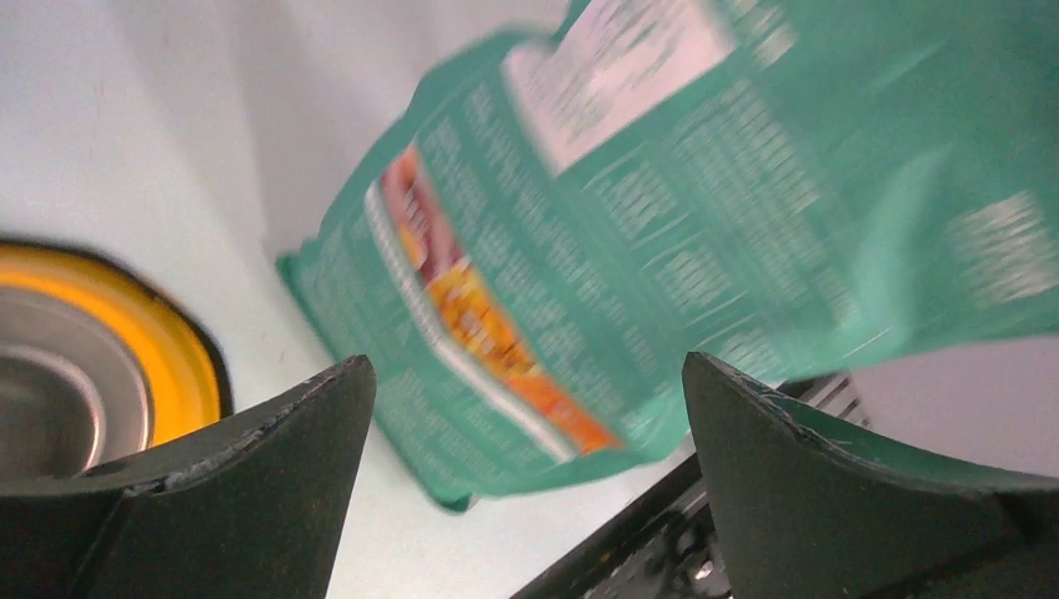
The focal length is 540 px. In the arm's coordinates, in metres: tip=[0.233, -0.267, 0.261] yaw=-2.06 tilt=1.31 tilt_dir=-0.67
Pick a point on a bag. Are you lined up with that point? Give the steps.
Bag: at (741, 180)
Spot straight below the gripper: (317, 455)
Gap right in the image ~ 0.054 m
Gap up in the image ~ 0.059 m
Image right, in the arm's axes = (cos(yaw), sin(yaw)) = (cos(-2.06), sin(-2.06)) = (-0.470, -0.883)
Image up, in the arm's axes = (-sin(yaw), cos(yaw)) = (0.883, -0.470)
Move = gap right * image right + gap up * image up = 0.054 * (-0.470, -0.883) + 0.059 * (0.883, -0.470) = (0.027, -0.075) m
Target = tip + move = (0.233, -0.267) + (0.027, -0.075) = (0.260, -0.342) m
Distance to move = sqrt(0.027**2 + (-0.075)**2) = 0.080 m
Lined up (within 0.02 m)? 0.080 >= 0.02, so no
